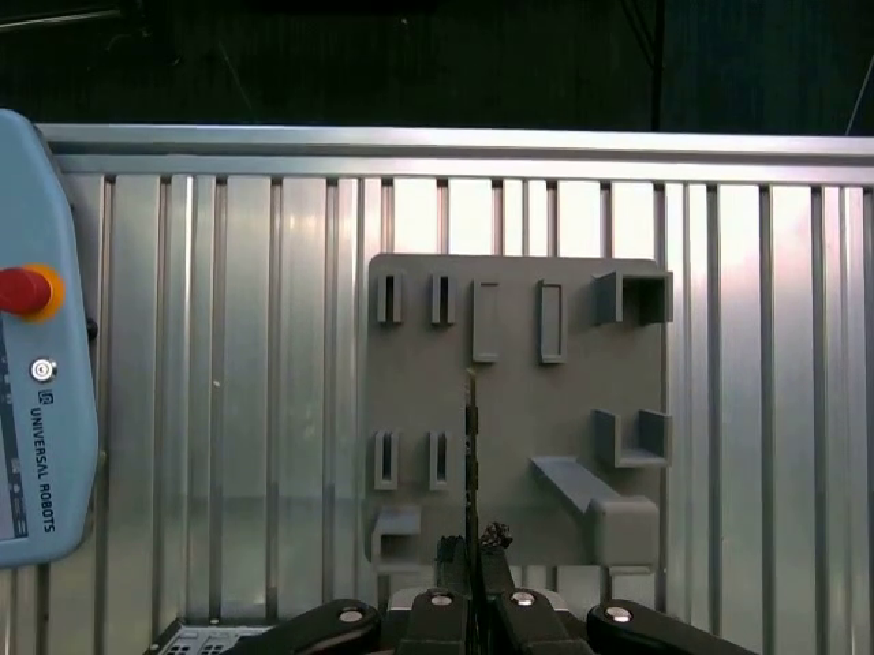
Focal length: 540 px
Operator: 3 inches wide hole, the grey holder plate at column 560, row 337 pass or not
Return a boolean.
Robot: false
Operator: Depth to the grey holder plate at column 560, row 337, please. (Unit: inches) Reply in plain English.
Robot: In camera coordinates, the grey holder plate at column 560, row 337 has a depth of 14.5 inches.
